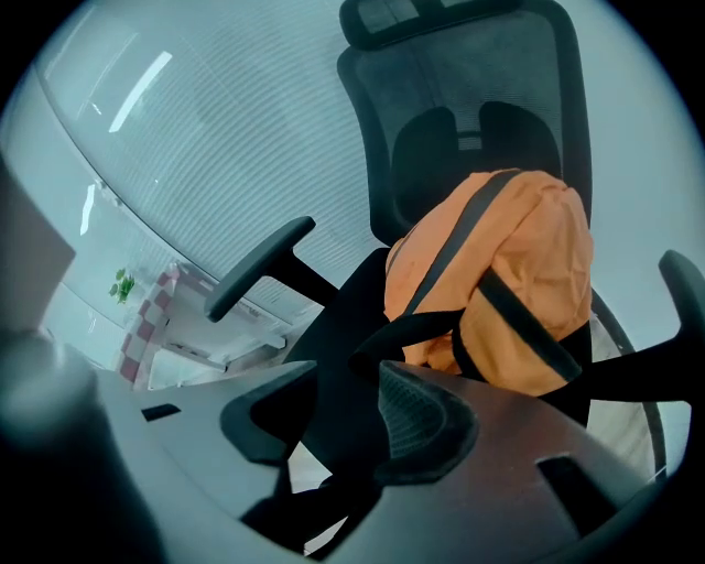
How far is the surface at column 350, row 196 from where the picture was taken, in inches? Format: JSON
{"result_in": 22.6}
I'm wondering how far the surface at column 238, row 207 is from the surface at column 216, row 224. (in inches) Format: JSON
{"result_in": 4.3}
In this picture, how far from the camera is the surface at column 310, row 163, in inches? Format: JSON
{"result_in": 18.2}
